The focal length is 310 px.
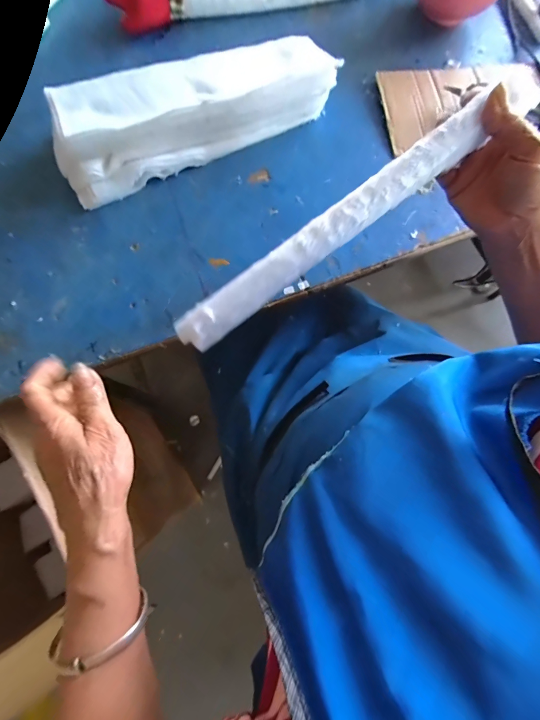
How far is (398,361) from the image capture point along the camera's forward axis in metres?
0.338

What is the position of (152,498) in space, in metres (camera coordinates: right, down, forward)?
(-0.212, 0.250, 0.563)

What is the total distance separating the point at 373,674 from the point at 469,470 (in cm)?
8.9

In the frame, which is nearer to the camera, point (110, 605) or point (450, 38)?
point (110, 605)

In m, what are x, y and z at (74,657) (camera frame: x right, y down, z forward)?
(-0.120, 0.183, 0.192)

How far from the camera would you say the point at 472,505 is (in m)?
0.135

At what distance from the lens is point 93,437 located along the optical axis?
0.721 ft

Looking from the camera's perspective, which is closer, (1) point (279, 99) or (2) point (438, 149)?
(2) point (438, 149)

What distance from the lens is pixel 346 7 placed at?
1.640ft

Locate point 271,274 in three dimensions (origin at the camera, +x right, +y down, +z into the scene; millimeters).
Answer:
(2, -70, 254)

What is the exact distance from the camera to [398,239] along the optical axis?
38.4 cm

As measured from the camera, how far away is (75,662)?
0.624 ft

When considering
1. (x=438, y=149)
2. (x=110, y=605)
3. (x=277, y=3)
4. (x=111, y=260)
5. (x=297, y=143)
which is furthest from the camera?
(x=277, y=3)

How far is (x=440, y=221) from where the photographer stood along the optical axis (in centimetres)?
38.9

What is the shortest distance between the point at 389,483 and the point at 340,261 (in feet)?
0.924

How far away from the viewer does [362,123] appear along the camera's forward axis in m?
0.436

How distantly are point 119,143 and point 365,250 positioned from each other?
31.9 centimetres

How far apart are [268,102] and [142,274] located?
267 mm

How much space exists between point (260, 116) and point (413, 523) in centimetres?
47.1

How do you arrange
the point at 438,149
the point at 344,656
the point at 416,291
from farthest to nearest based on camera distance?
the point at 416,291
the point at 438,149
the point at 344,656

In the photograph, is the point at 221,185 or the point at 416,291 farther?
the point at 416,291

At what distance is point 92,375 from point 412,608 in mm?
239

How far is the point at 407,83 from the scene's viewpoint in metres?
0.441
